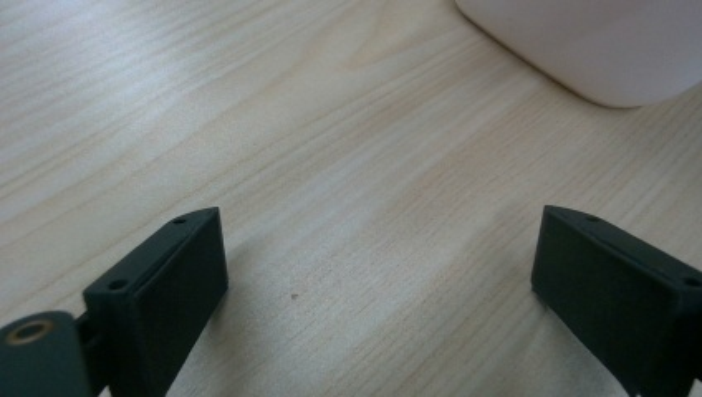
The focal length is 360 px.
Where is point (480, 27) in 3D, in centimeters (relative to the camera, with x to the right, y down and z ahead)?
(5.7, -7.4, 15.5)

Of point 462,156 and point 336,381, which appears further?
point 462,156

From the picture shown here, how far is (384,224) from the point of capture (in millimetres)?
109

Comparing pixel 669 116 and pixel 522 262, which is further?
pixel 669 116

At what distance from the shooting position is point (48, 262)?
10.1 centimetres

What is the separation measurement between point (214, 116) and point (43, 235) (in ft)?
0.204

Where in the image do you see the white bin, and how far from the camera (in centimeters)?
(580, 45), 12.6 centimeters

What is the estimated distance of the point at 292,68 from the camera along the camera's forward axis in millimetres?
140

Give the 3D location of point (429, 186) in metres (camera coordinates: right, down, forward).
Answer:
(0.026, -0.004, 0.115)

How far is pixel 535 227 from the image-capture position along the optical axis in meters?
0.109

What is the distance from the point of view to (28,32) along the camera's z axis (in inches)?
5.80

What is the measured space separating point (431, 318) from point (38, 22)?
7.65 inches

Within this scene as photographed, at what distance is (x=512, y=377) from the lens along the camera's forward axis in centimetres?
8.9

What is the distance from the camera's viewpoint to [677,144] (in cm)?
12.5

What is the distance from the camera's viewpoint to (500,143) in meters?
0.125

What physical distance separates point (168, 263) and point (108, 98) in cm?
9.9

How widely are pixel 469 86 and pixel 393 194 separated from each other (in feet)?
0.190

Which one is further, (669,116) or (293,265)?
(669,116)
